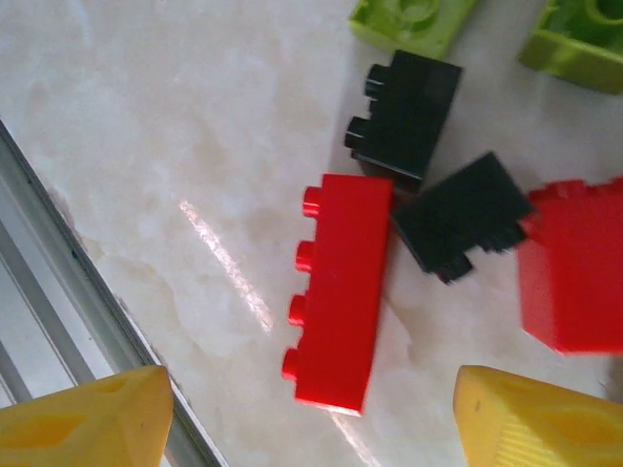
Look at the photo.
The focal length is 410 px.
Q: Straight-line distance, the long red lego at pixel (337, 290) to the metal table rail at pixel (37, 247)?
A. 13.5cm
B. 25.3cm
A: A.
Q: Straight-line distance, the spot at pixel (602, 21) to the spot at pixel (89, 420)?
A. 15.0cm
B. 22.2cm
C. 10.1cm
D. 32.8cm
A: A.
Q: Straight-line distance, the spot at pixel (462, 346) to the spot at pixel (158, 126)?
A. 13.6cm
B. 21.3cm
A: A.
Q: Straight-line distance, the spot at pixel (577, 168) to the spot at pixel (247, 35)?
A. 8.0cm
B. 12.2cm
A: B.
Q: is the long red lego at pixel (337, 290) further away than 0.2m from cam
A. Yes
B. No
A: B.
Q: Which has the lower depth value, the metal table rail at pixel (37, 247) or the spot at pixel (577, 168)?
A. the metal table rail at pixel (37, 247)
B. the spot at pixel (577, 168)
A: B.
